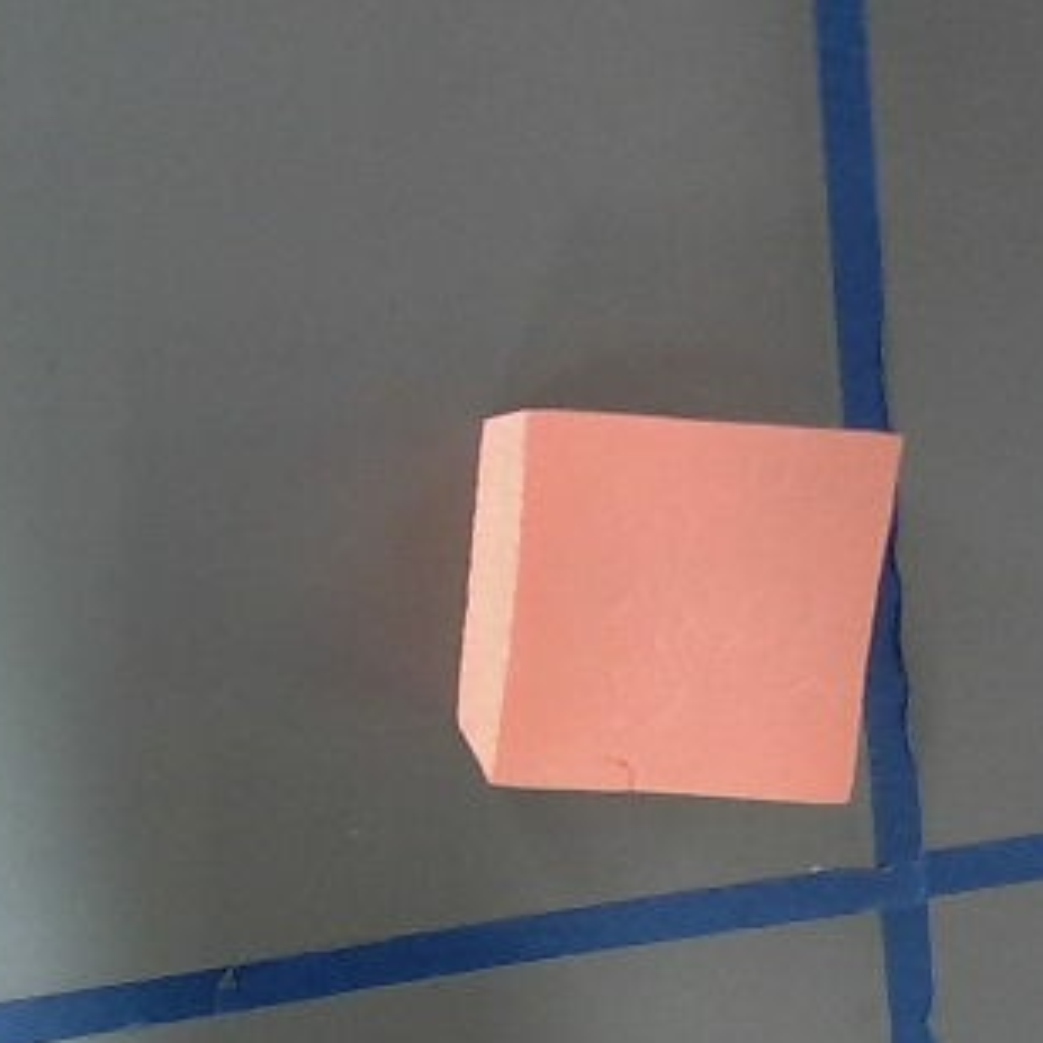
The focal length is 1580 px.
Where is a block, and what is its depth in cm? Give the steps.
Position in the image: (673, 575)
Edges: (662, 790), (691, 420)
Size in the image = √((691 - 662)² + (790 - 420)²) = 371 px
Real size ≈ 6.0 cm
Depth = focal length · real size / size in the image = 1580 · 6.0 / 371 = 25.6 cm
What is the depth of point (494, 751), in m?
0.261
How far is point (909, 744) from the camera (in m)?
0.324
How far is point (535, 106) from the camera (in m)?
0.297
